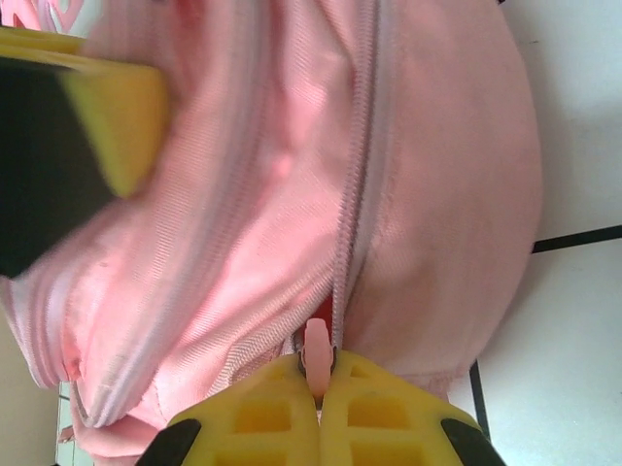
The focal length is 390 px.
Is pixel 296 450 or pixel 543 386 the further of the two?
pixel 543 386

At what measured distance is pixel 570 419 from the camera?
0.123m

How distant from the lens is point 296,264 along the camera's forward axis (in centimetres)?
10.7

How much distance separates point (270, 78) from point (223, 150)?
1.02 inches

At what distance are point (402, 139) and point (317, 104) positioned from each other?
2.5 cm

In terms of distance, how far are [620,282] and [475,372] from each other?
5.7cm

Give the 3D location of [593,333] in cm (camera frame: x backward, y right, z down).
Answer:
(-12.0, 9.0, 3.1)

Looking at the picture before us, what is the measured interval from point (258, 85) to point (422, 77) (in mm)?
46

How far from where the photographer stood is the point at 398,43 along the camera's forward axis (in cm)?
10.4

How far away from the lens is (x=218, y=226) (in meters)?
0.114

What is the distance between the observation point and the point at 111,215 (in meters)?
0.122

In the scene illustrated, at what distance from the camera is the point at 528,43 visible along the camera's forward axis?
142 millimetres

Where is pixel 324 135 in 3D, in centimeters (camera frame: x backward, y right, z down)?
(-10.3, 0.4, -2.7)

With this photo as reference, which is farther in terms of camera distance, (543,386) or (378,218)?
(543,386)

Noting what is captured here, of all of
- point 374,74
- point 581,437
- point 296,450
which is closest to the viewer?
point 296,450

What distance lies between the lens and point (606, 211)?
121 millimetres

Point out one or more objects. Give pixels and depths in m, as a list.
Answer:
- backpack (437, 146): 0.107 m

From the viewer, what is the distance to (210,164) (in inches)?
4.15
